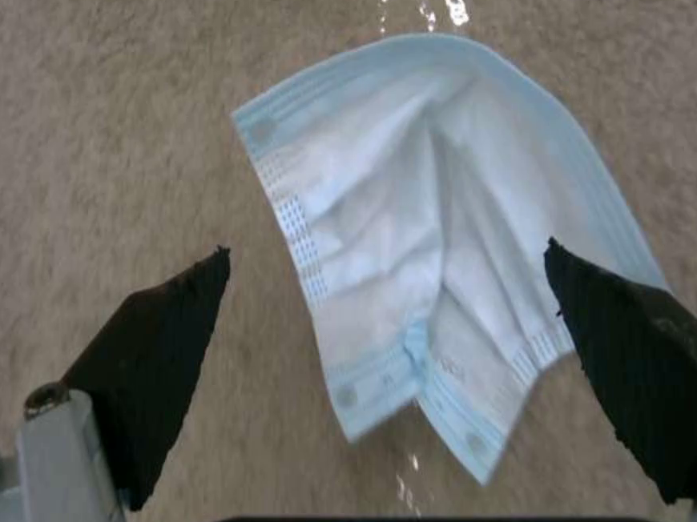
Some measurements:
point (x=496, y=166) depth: 6 inches
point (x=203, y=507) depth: 7 inches
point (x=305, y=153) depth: 5 inches
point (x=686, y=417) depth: 3 inches
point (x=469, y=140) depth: 6 inches
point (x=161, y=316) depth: 3 inches
